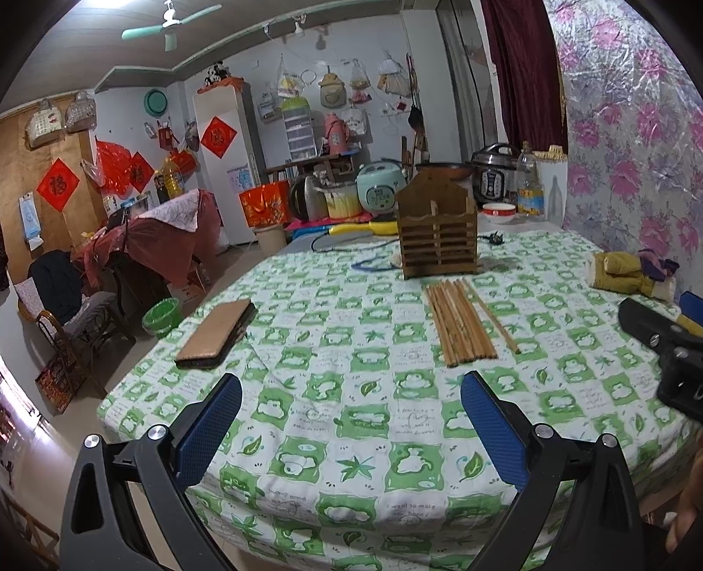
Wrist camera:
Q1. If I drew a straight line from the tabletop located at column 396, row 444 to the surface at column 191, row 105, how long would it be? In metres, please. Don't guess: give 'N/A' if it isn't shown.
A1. 3.50

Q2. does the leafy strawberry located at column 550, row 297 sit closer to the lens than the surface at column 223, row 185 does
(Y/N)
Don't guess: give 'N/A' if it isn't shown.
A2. N/A

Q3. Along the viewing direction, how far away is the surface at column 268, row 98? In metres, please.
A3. 2.05

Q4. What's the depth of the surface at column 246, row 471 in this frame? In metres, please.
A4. 0.18

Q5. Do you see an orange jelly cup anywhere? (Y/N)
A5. N

